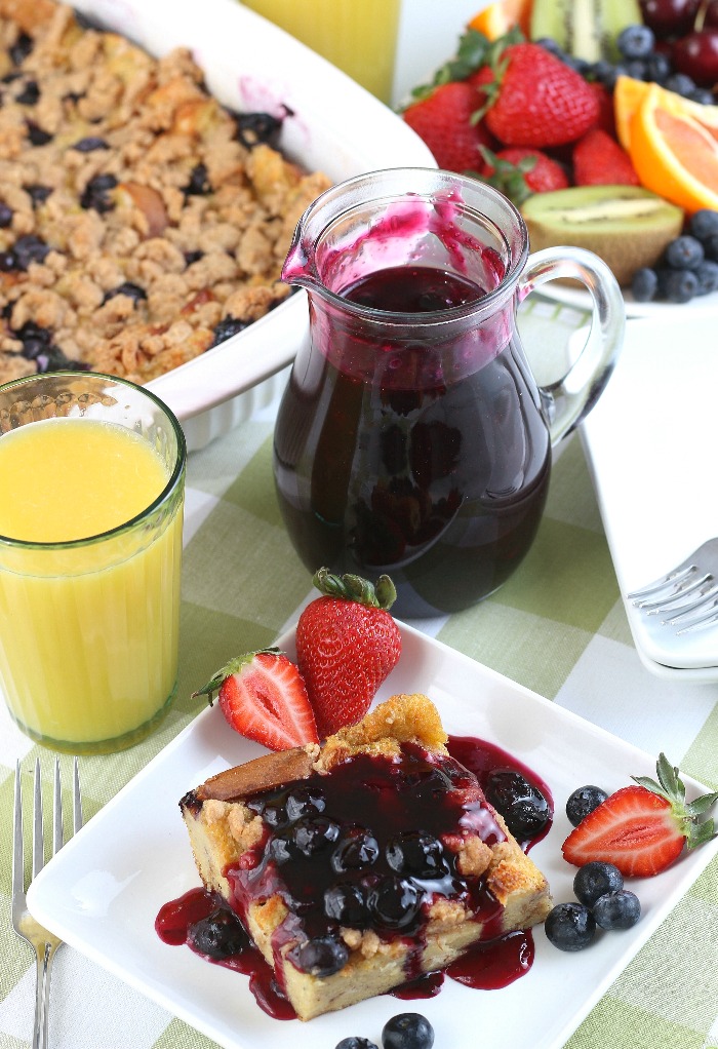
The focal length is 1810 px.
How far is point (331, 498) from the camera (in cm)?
53.5
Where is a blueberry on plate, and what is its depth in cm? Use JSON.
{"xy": [518, 803], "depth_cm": 50.5}
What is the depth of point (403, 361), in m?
0.503
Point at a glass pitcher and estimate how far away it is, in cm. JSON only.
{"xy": [425, 385], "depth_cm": 50.7}
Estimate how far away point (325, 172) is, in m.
0.700
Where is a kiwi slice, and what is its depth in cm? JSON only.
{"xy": [605, 224], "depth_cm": 68.0}
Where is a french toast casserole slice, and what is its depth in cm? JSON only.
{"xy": [363, 858], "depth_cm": 46.4}
